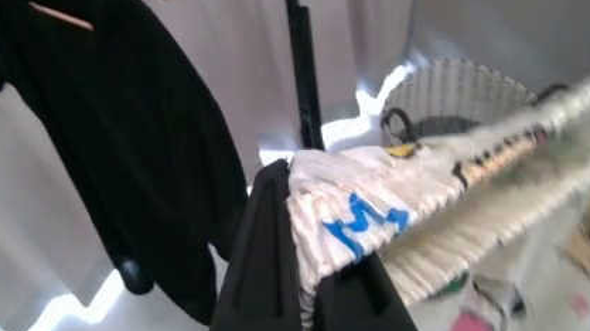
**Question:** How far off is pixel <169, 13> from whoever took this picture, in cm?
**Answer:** 101.6 cm

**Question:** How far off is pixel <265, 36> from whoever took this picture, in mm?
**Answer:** 1262 mm

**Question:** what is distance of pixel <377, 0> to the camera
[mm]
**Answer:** 1472 mm

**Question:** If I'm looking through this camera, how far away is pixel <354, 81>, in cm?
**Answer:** 159.9 cm

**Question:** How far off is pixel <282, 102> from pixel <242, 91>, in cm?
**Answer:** 18.3 cm

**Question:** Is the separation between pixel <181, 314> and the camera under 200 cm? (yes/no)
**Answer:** yes

